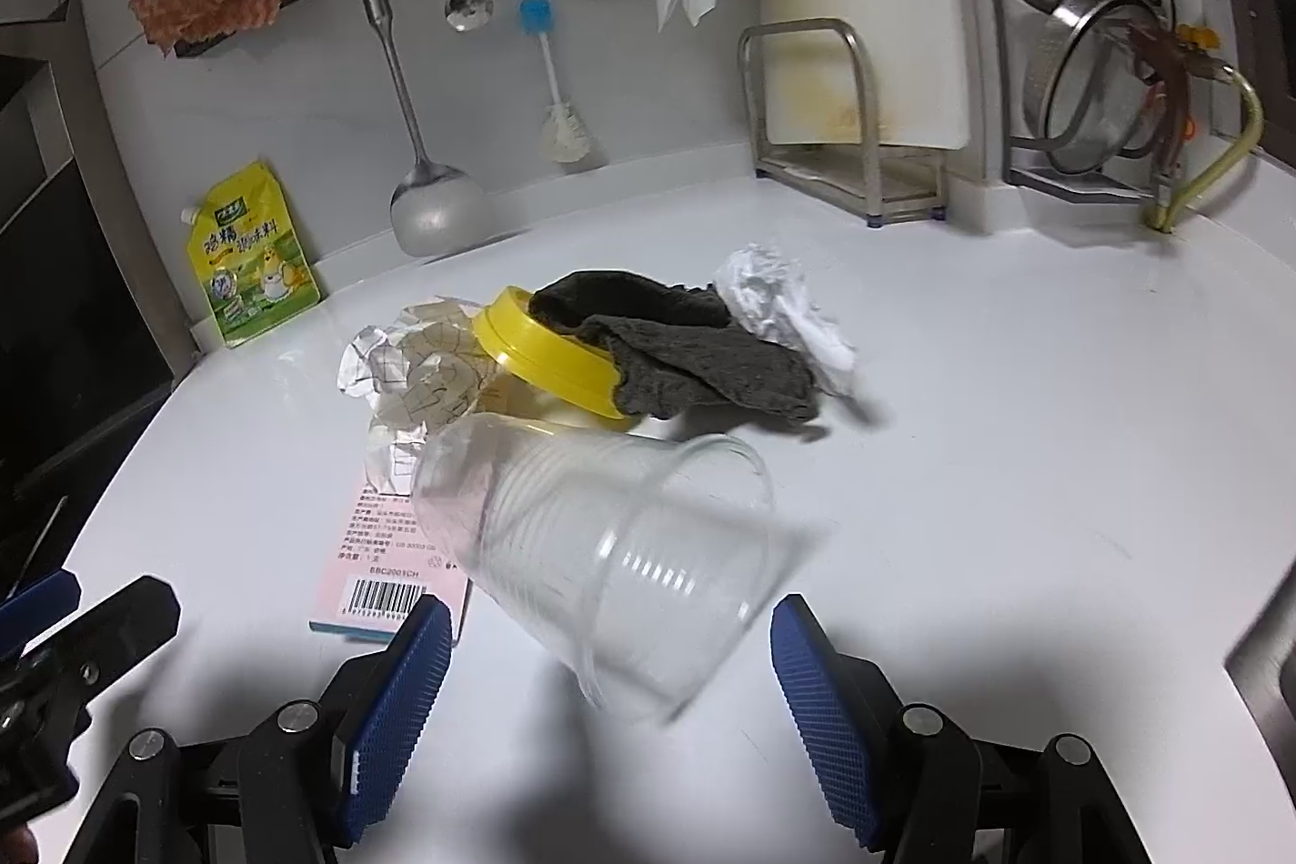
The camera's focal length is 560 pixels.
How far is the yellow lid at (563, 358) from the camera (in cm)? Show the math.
Real size ≈ 2.3 cm
Edge pixels: (537, 390), (578, 341)
Apparent size = sqrt((578 - 537)^2 + (390 - 341)^2) = 64 px
Distance = focal length * real size / apparent size = 560 * 2.3 / 64 = 20.1 cm
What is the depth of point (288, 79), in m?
0.381
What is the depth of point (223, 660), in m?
0.179
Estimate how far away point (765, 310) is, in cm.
20.7
